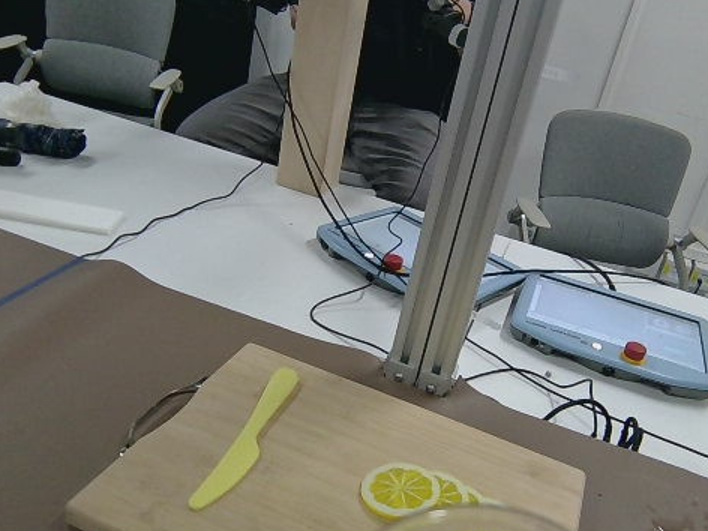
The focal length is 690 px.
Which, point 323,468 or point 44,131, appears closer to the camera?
point 323,468

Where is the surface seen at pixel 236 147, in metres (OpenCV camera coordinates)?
(-0.256, -0.257, 1.546)

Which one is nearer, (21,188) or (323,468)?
(323,468)

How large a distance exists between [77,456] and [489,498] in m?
0.315

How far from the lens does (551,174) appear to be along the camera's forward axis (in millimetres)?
1975

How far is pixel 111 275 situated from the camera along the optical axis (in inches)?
29.98

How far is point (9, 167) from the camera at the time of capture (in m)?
1.220

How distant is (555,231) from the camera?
195.2cm

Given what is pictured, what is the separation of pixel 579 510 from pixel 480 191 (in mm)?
269

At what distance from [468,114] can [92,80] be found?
2257 millimetres

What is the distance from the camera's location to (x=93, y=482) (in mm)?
489

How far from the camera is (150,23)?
2.487 m

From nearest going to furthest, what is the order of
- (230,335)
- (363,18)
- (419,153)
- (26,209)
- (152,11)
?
(230,335), (26,209), (363,18), (419,153), (152,11)

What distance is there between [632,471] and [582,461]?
0.153 feet

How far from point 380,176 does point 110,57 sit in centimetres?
145.5

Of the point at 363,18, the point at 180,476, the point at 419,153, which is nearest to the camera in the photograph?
the point at 180,476

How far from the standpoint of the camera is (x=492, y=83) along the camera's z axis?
0.534 metres

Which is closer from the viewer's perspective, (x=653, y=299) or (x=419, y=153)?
(x=653, y=299)

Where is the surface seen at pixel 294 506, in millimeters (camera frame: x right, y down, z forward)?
(-42, 173, 497)

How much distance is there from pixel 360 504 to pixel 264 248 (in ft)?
2.155

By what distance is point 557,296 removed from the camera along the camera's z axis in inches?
42.09

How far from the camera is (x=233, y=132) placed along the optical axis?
60.89 inches

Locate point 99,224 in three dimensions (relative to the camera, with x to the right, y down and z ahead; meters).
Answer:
(-0.382, -0.062, 1.078)
